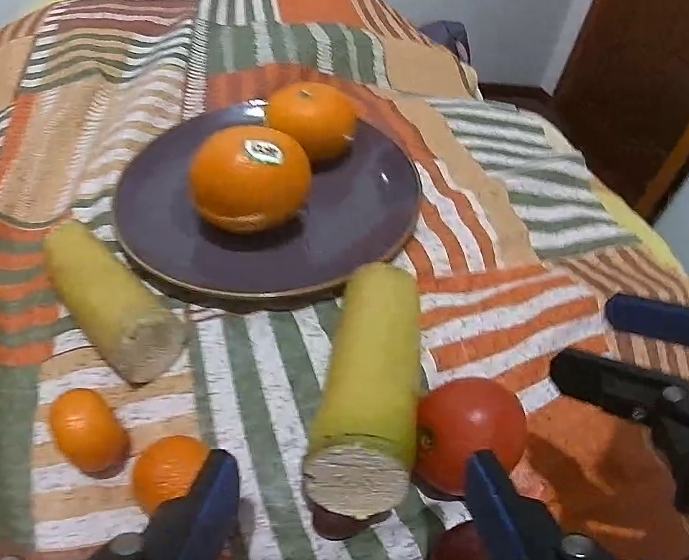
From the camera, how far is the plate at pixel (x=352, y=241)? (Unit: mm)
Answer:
249 mm
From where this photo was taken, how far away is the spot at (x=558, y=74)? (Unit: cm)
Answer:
190.4 cm
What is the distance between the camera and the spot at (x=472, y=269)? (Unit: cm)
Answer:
25.3 cm
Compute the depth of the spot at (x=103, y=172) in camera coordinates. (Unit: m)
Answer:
0.266 m
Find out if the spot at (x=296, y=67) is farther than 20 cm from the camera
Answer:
Yes
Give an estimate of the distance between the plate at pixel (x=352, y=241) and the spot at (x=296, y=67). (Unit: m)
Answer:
0.248 m
